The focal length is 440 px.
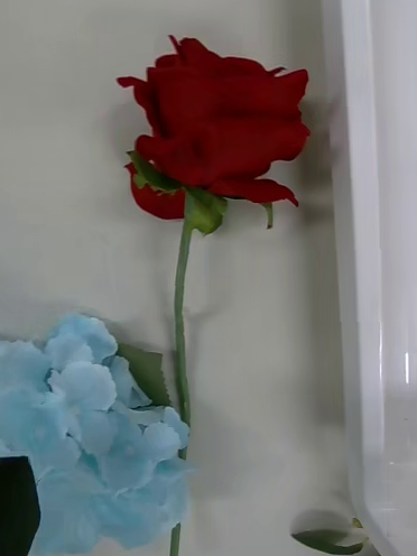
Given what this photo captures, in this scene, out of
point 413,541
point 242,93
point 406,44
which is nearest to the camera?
point 242,93

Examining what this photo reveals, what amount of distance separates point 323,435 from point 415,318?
0.095 meters

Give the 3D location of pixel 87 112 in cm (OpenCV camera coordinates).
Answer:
(-6.4, -8.8, 23.1)

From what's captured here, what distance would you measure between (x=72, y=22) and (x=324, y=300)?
201 millimetres

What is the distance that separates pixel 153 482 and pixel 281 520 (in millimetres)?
123

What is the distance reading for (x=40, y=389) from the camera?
216 mm

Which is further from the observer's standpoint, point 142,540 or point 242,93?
point 142,540

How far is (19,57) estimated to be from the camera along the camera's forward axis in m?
0.225

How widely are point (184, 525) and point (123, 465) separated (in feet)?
0.390

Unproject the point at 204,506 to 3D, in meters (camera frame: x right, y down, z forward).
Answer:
(-0.002, 0.152, 0.302)

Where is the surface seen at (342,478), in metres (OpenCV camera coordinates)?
(0.086, 0.128, 0.287)

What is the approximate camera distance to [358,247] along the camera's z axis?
7.85 inches

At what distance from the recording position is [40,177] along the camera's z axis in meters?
0.244

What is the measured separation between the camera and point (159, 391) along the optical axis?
258 mm

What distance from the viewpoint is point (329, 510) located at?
0.295m

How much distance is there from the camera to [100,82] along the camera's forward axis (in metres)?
0.226

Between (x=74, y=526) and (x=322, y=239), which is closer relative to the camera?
(x=74, y=526)

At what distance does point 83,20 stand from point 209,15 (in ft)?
0.211

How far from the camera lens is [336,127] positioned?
196 mm

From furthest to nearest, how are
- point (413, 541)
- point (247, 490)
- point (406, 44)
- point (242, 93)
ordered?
point (247, 490)
point (413, 541)
point (406, 44)
point (242, 93)

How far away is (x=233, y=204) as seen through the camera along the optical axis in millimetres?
239

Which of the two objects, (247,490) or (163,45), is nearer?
(163,45)

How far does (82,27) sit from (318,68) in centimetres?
12.3
